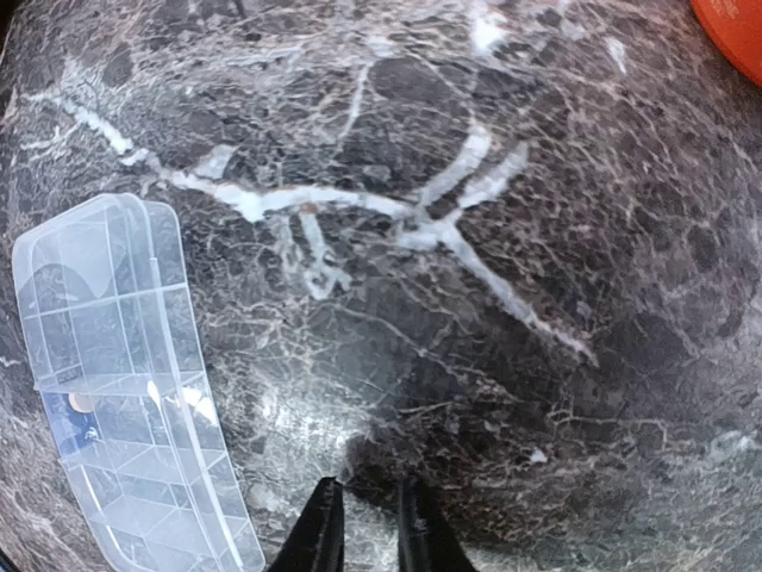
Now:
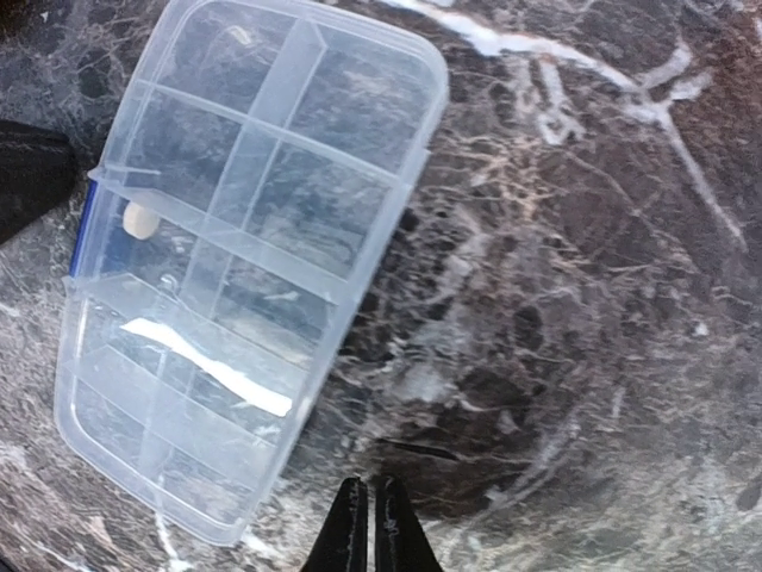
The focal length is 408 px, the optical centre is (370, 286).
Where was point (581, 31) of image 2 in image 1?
[340, 163]
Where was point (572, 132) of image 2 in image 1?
[337, 283]
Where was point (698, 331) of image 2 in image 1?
[532, 459]
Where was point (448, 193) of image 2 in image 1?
[242, 356]
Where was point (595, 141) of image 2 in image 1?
[364, 286]
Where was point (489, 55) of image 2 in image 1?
[255, 221]
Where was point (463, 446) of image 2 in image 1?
hidden
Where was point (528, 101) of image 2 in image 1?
[291, 261]
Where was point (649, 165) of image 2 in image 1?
[432, 298]
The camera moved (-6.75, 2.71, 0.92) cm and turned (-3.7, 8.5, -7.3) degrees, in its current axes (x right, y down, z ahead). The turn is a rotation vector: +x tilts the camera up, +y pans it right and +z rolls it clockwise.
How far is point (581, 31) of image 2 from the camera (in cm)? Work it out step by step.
Same point in image 1: (340, 163)
Lens distortion: too large to triangulate
Estimated depth: about 7.7 cm
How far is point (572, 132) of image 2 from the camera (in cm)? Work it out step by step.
Same point in image 1: (337, 283)
Lens distortion: too large to triangulate
Estimated depth: about 8.2 cm
